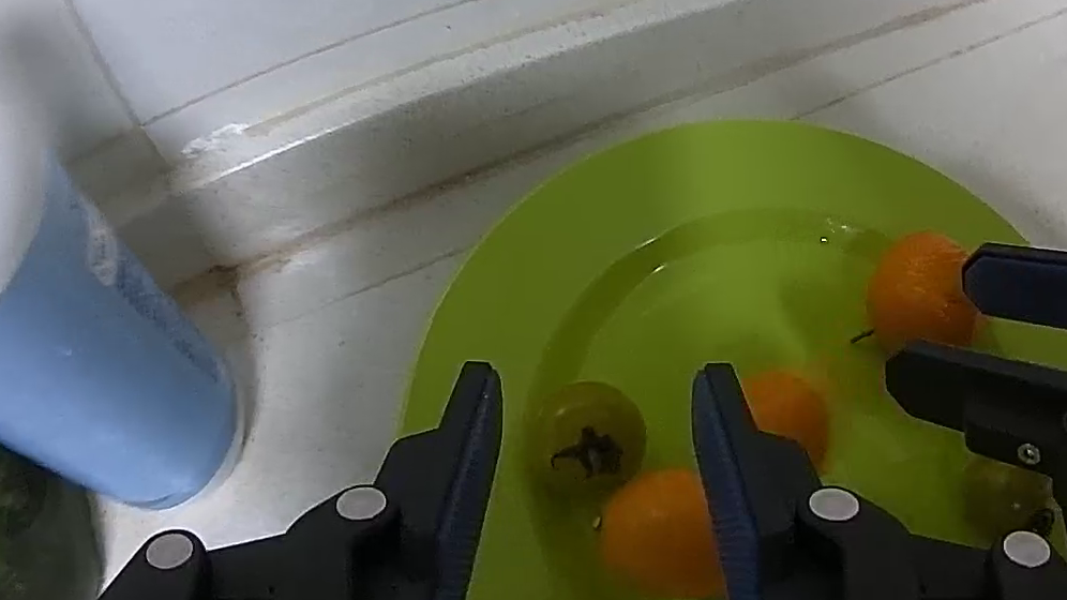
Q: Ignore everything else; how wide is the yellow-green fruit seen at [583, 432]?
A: The yellow-green fruit seen at [583, 432] measures 2.9 cm across.
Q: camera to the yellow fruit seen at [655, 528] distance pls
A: The z-distance from the camera to the yellow fruit seen at [655, 528] is 13.5 cm.
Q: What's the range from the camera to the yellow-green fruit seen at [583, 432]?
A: The scene depth at the yellow-green fruit seen at [583, 432] is 15.1 cm.
